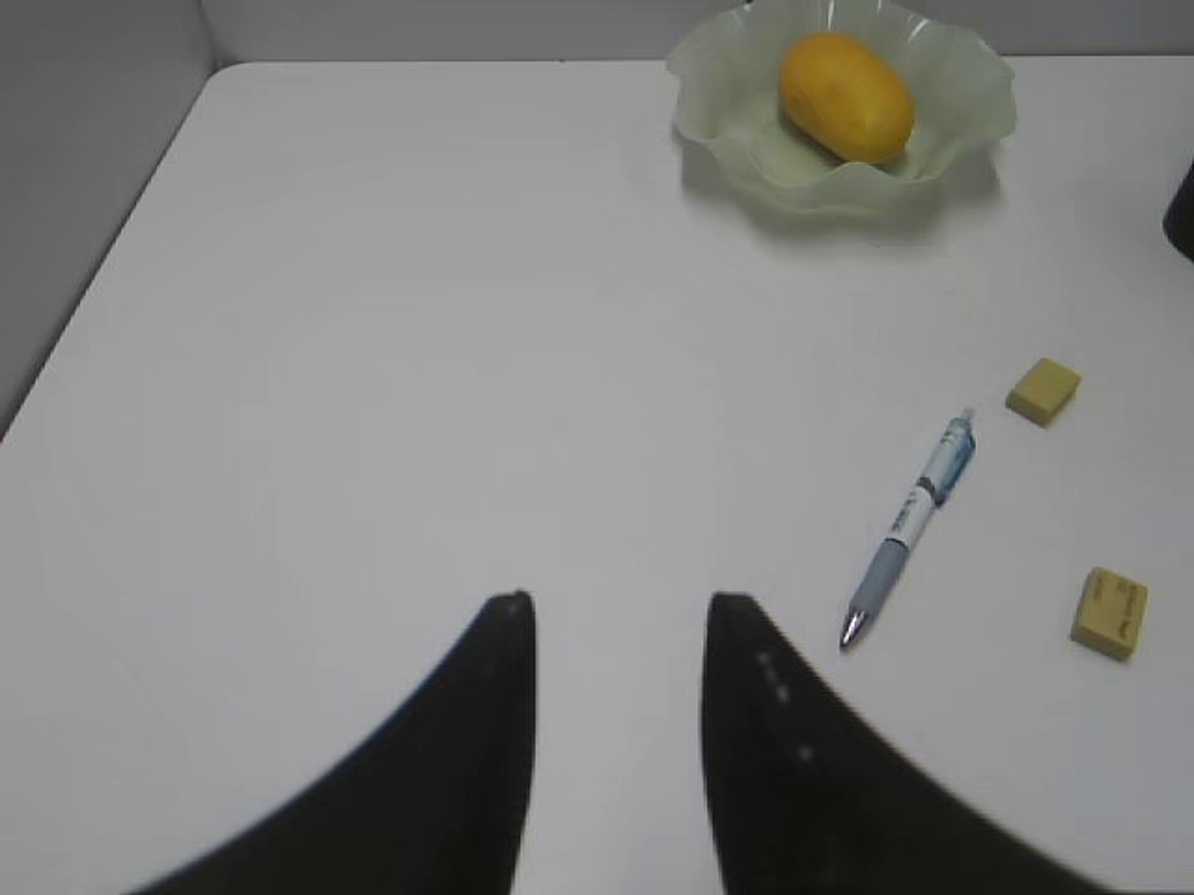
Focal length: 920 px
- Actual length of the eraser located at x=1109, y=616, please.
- 3.3 cm.
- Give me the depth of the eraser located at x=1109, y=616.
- 37.5 cm.
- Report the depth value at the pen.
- 43.2 cm.
